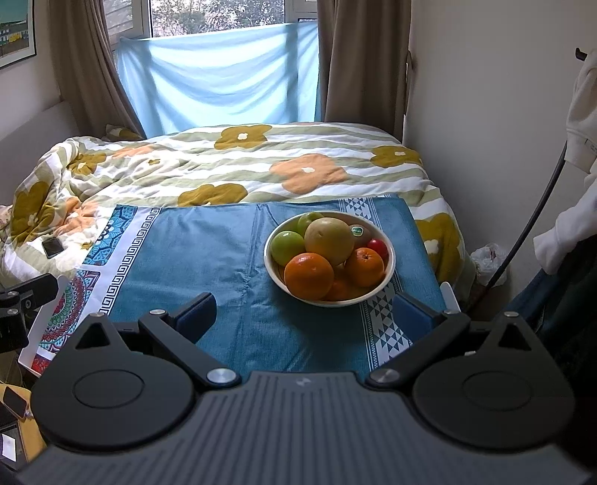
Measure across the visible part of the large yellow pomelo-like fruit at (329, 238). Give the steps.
Actual size ≈ 7.2 cm
Edges: (307, 227), (352, 251)
Size in the image = √((352 - 307)² + (251 - 227)²) = 51 px
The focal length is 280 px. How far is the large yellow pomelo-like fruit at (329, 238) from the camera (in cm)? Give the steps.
Distance = focal length · actual size / size in the image = 280 · 7.2 / 51 = 39.5 cm
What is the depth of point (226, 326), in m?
0.359
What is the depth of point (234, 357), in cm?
32.1
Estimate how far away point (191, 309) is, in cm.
10.5
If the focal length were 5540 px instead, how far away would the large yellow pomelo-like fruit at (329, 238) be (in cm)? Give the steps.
Distance = focal length · actual size / size in the image = 5540 · 7.2 / 51 = 782.1 cm
